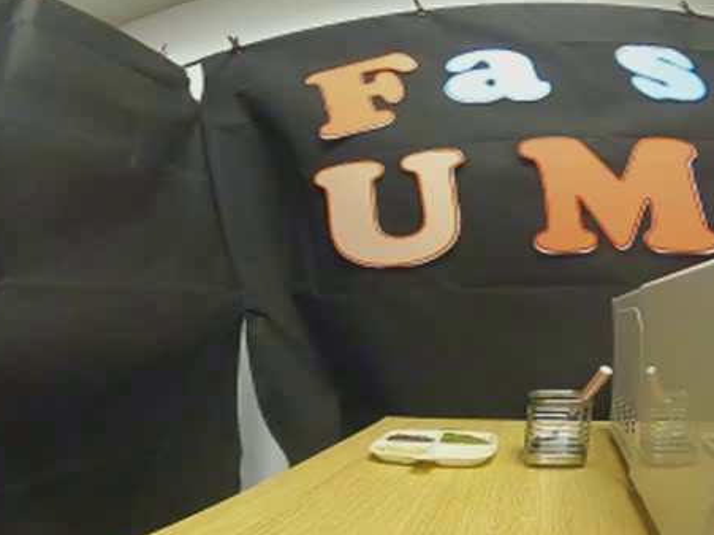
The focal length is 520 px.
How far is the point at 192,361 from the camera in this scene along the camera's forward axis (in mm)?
1060

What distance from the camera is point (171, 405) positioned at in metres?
0.969

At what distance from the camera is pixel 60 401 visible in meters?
0.730

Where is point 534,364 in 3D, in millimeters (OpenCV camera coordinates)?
(372, 212, 987)

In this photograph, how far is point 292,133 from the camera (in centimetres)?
127.3

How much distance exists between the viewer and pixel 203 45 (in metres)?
1.531

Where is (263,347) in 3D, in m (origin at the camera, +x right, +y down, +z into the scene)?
(-0.227, 0.219, 1.199)

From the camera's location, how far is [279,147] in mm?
1299

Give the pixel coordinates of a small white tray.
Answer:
(436, 447)

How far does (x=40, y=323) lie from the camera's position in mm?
733

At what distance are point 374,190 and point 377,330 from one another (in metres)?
0.362

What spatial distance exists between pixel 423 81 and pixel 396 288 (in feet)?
1.927

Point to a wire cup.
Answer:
(558, 426)

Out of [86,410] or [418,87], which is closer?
[86,410]

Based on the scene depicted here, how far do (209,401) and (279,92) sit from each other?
93.1cm

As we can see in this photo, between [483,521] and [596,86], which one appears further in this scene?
[596,86]

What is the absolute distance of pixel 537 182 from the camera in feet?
3.352

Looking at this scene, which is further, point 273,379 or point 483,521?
point 273,379

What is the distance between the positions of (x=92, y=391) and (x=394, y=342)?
0.639 meters
